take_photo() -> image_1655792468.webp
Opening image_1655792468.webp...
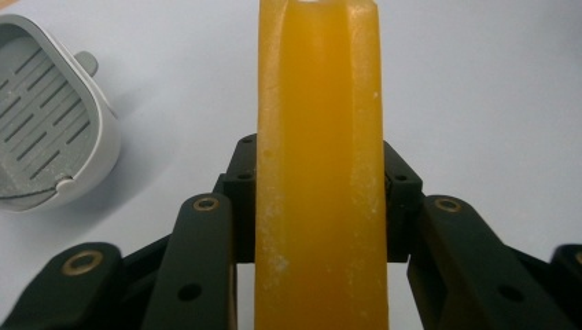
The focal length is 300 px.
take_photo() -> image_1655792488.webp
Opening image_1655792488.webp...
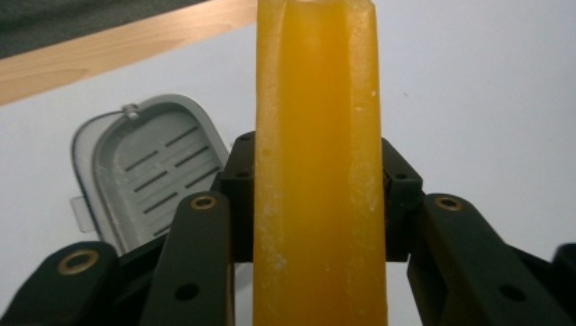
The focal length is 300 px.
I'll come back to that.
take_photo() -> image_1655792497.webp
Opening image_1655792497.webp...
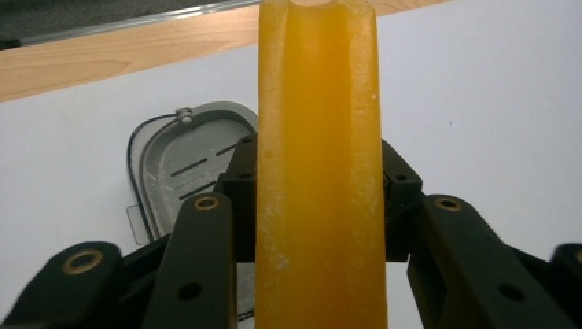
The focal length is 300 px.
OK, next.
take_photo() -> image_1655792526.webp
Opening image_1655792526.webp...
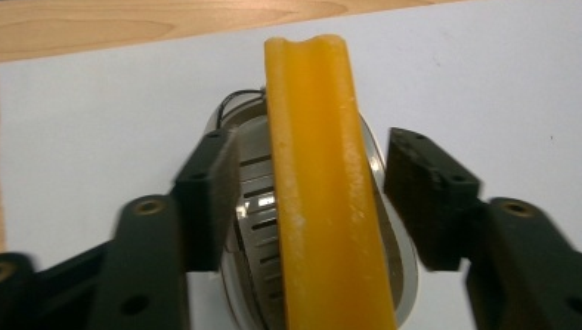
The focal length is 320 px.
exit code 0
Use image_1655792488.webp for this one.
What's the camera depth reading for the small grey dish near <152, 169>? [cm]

The distance from the camera to the small grey dish near <152, 169> is 19.8 cm.

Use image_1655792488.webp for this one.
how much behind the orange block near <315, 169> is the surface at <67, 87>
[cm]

Along the optical axis, the surface at <67, 87> is offset behind the orange block near <315, 169> by 16.8 cm.

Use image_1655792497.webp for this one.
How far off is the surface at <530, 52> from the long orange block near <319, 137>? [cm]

The distance separating the long orange block near <319, 137> and the surface at <530, 52> is roughly 37.1 cm.

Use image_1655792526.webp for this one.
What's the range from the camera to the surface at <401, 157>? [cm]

The depth of the surface at <401, 157> is 9.6 cm.

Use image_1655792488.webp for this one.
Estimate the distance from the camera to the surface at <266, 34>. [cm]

The distance between the lens and the surface at <266, 34> is 8.0 cm.

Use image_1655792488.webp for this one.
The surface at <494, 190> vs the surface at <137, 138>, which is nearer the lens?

Comparing the surface at <494, 190> and the surface at <137, 138>, the smaller distance from the camera belongs to the surface at <137, 138>.

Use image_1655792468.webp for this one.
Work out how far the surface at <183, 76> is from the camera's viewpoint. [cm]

The surface at <183, 76> sits 23.6 cm from the camera.

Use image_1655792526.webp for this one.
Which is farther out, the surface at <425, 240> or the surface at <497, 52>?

Comparing the surface at <497, 52> and the surface at <425, 240>, the more distant object is the surface at <497, 52>.

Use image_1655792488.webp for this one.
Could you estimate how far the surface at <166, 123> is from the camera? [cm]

The camera is separated from the surface at <166, 123> by 20.4 cm.

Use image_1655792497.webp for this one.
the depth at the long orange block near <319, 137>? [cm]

The z-distance from the camera to the long orange block near <319, 137> is 7.5 cm.

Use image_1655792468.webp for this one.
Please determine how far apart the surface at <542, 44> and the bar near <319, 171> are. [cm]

A string stretched from the surface at <542, 44> to the bar near <319, 171> would measure 30.4 cm.

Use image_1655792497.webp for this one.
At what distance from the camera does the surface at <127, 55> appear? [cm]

The distance from the camera to the surface at <127, 55> comes out to 25.9 cm.

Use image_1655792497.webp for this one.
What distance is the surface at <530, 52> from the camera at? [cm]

The range from the camera to the surface at <530, 52> is 32.0 cm.

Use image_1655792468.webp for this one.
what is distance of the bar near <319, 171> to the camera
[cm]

The range from the camera to the bar near <319, 171> is 7.4 cm.

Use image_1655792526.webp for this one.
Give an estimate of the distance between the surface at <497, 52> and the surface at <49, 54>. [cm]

The distance of the surface at <497, 52> from the surface at <49, 54> is about 32.8 cm.

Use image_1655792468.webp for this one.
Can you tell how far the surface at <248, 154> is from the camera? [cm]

In camera coordinates, the surface at <248, 154> has a depth of 10.0 cm.

